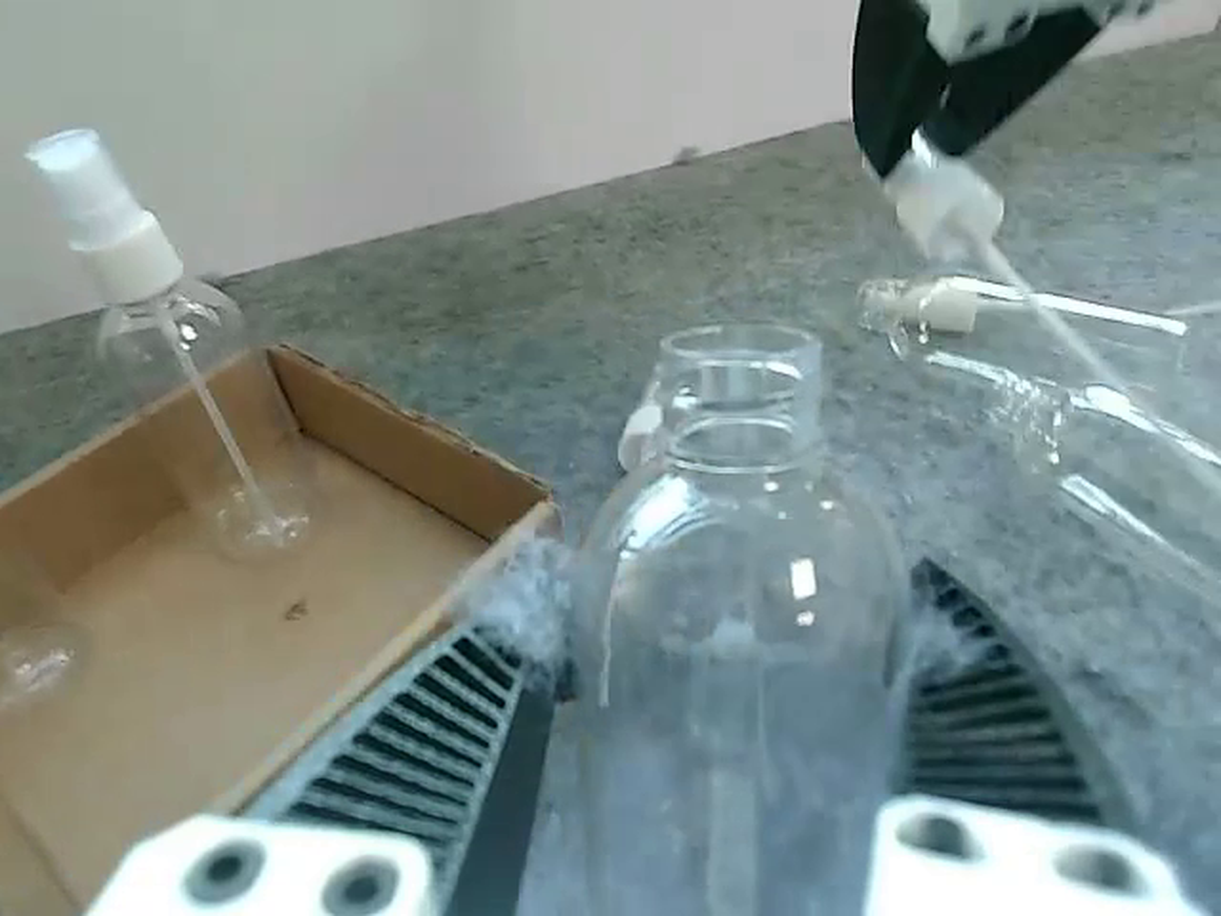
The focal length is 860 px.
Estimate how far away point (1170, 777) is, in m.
0.215
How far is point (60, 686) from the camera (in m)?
0.264
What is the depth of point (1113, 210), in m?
0.409
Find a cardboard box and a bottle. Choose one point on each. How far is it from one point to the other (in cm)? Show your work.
Cardboard box: pixel (222, 663), depth: about 26.6 cm
Bottle: pixel (745, 582), depth: about 10.3 cm
Gap in the image plane: about 14.4 cm
Depth gap = 26.6 - 10.3 = 16.3 cm
Straight-line distance = sqrt(gap in the image plane^2 + depth gap^2) = sqrt(14.4^2 + 16.3^2) = 21.7 cm
